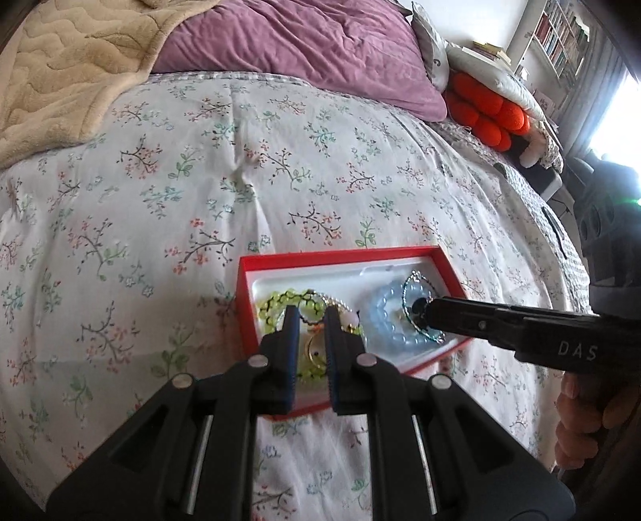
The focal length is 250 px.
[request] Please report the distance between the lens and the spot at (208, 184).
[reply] 23.3 centimeters, roughly.
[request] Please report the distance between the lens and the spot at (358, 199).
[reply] 28.6 centimeters, roughly.
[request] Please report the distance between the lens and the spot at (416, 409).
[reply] 6.2 centimeters, roughly.
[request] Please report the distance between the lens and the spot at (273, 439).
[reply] 12.6 centimeters, roughly.
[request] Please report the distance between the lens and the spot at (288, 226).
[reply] 22.9 centimeters, roughly.
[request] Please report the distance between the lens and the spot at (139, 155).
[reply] 21.1 centimeters, roughly.
